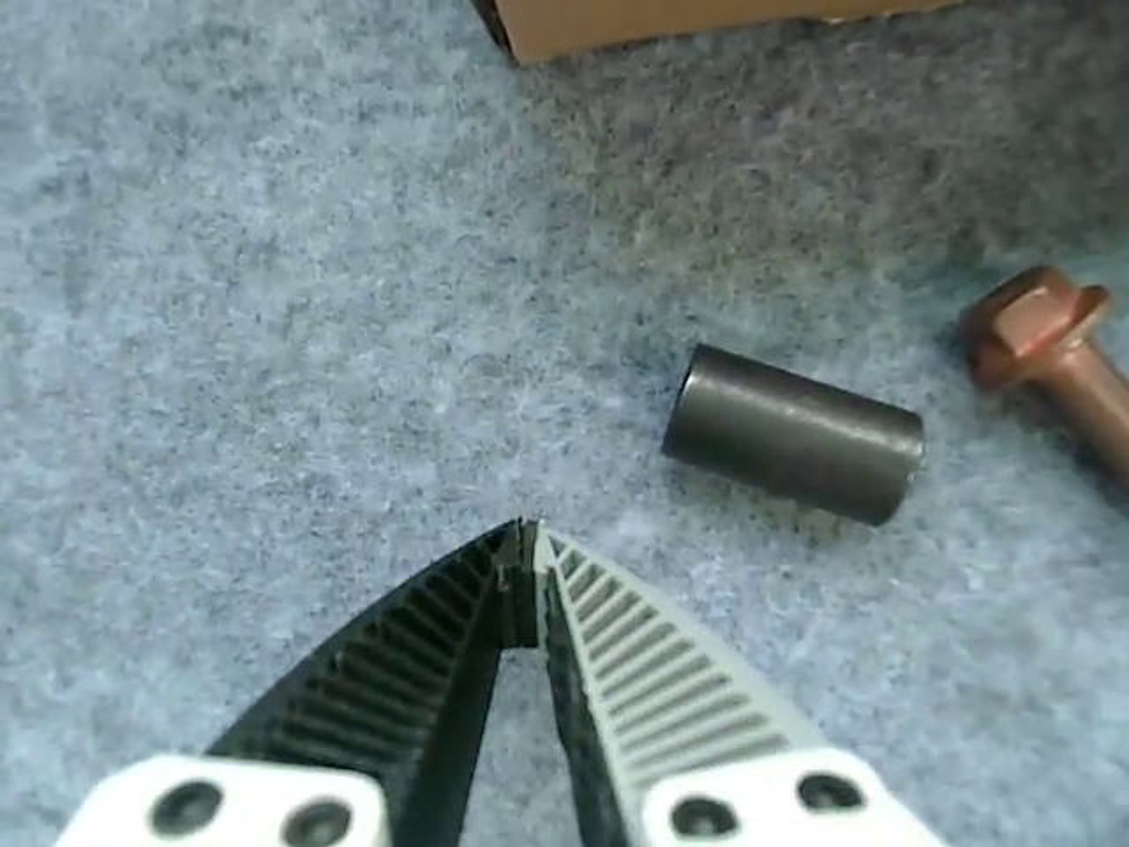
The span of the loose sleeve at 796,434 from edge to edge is 1.6 cm.
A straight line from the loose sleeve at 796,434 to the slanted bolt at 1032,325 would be 3.1 cm long.
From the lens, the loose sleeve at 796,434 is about 10.4 cm away.
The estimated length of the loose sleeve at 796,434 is 3.1 cm.
